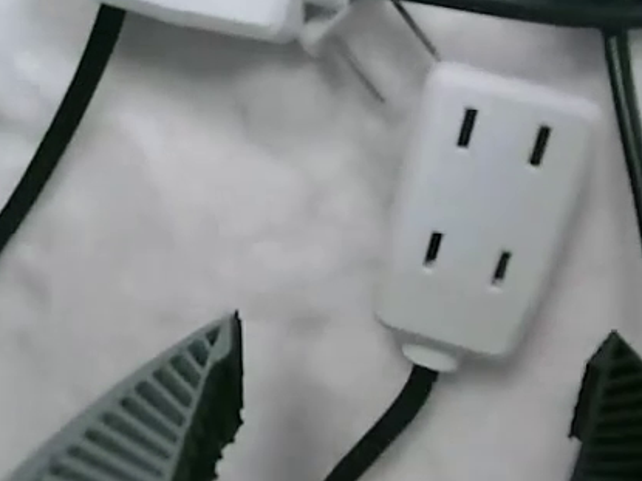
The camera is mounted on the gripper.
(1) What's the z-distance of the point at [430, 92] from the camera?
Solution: 4.9 in
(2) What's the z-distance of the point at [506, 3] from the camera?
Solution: 4.7 in
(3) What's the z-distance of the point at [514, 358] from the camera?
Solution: 5.9 in
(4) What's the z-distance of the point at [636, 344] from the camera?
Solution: 5.7 in
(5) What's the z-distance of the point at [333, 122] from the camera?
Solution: 5.7 in
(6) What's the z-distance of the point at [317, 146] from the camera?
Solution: 5.7 in
